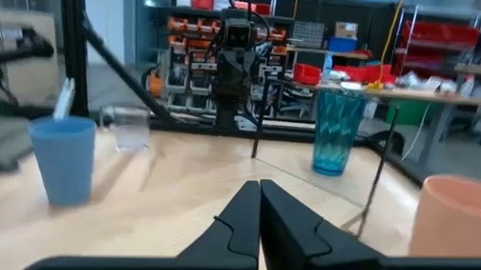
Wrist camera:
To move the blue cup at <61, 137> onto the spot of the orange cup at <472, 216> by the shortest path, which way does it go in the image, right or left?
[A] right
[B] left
A
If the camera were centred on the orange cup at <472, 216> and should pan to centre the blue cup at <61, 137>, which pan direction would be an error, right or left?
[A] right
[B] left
A
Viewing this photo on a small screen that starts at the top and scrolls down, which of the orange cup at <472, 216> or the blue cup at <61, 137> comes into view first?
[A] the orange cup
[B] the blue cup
B
